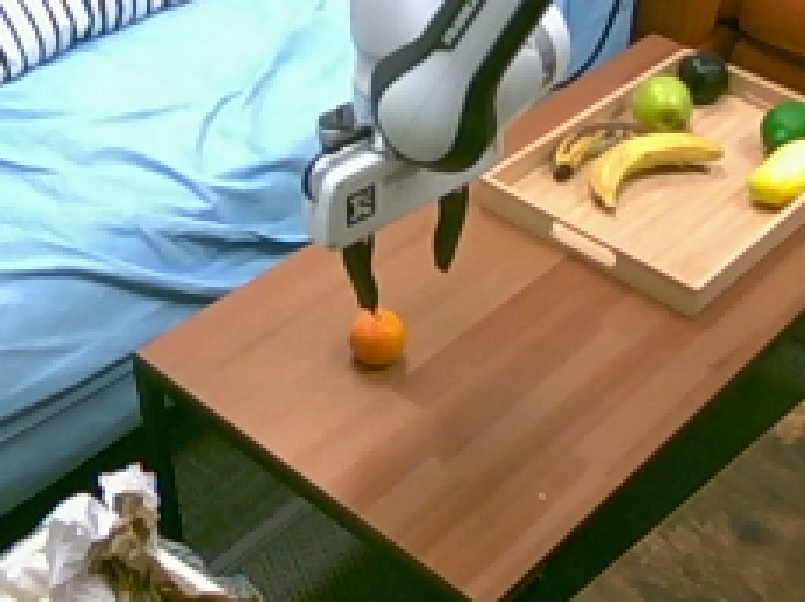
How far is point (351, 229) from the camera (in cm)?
114.6
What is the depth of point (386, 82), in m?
0.98
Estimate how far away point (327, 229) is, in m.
1.13
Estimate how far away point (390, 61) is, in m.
0.98
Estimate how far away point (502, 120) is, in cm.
99.3
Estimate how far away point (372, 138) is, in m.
1.13
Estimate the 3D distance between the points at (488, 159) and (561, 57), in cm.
19.8
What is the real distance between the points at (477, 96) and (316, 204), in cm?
22.8
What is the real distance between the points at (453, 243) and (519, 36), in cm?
37.2
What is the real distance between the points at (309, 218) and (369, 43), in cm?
16.0
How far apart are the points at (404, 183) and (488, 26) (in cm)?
26.8
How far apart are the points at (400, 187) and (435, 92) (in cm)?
21.6
